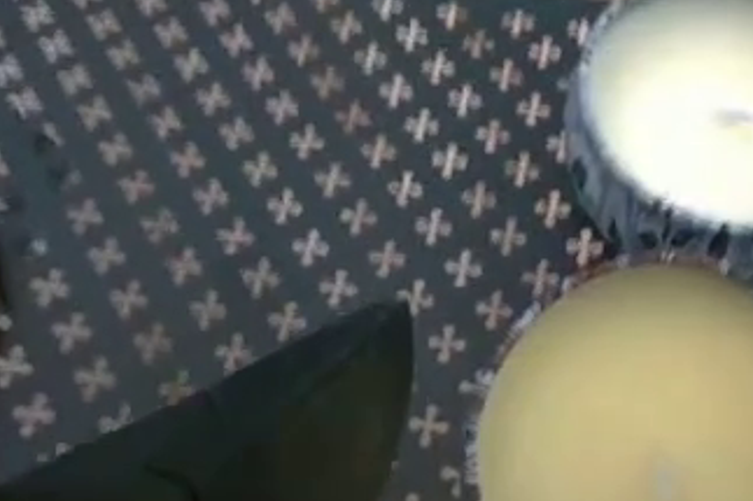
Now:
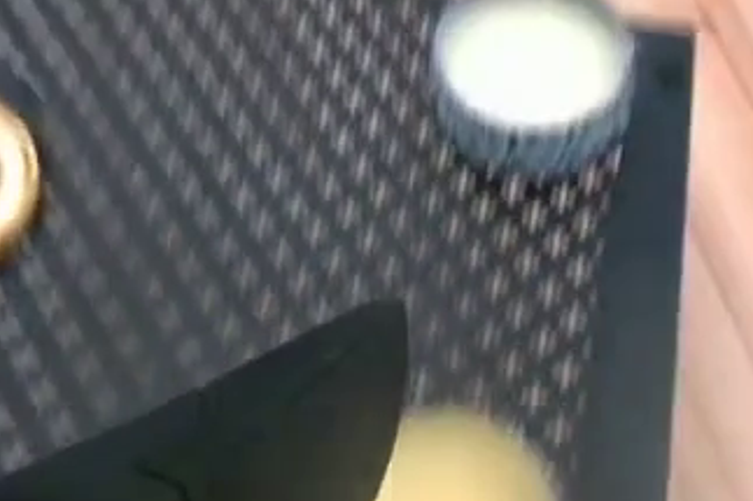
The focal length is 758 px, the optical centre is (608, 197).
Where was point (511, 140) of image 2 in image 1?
[718, 236]
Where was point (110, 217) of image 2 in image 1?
[89, 356]
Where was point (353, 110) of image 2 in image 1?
[447, 170]
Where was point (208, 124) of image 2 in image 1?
[237, 204]
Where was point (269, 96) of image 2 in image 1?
[325, 158]
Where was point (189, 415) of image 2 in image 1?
on the gripper
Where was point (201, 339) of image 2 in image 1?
out of view
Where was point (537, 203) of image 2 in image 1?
hidden
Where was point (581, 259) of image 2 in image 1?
out of view
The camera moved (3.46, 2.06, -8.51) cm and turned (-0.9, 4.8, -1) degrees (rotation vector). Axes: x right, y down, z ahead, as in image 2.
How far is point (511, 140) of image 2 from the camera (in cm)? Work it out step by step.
Same point in image 1: (718, 236)
Lens distortion: small
With the camera's turn undone = (718, 236) rotated by (0.9, -4.8, 1) degrees = (653, 225)
Shift in x = 653 - 511 = 142 px
Pixels from centre = 653 - 608 = 45 px
Depth = (focal length × move right - pixels from centre × move ahead) / shift = (758 × 3.46 - 45 × (-8.51)) / 142 = (2622.68 - (-382.95)) / 142 = 3005.63 / 142 = 21.2 cm
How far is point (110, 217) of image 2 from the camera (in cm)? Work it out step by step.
Same point in image 1: (89, 356)
Lens distortion: small
With the camera's turn undone = (89, 356) rotated by (0.9, -4.8, 1) degrees = (-11, 343)
Shift in y = 343 - 217 = 126 px
Pixels from centre = 343 - 197 = 146 px
Depth = (focal length × move down - pixels from centre × move ahead) / shift = (758 × 2.06 - 146 × (-8.51)) / 126 = (1561.48 - (-1242.46)) / 126 = 2803.94 / 126 = 22.3 cm
